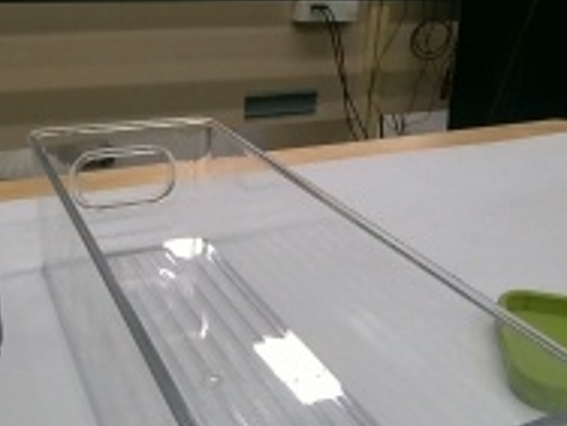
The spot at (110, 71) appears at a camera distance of 149 cm.
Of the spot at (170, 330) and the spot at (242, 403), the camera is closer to the spot at (242, 403).
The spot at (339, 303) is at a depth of 26 cm.
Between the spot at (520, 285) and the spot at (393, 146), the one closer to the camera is the spot at (520, 285).
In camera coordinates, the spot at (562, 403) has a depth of 17 cm.
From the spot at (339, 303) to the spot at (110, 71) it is 136 cm.
